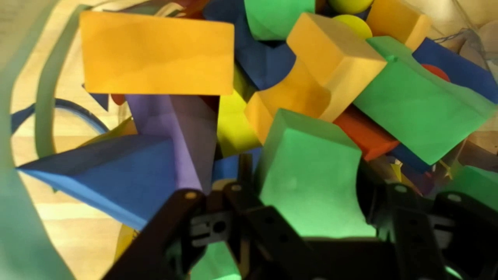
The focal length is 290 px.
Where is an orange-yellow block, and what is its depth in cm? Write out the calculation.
Location: (153, 55)
Opposite edges: (82, 51), (233, 56)
Size in the image = sqrt((233 - 82)**2 + (56 - 51)**2) = 151 px
Actual size ~ 7.2 cm
Depth = focal length * actual size / size in the image = 290 * 7.2 / 151 = 13.8 cm
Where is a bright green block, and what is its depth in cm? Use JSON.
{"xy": [306, 169], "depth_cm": 13.5}
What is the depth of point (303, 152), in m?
0.134
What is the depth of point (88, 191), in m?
0.142
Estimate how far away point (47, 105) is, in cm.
14.6
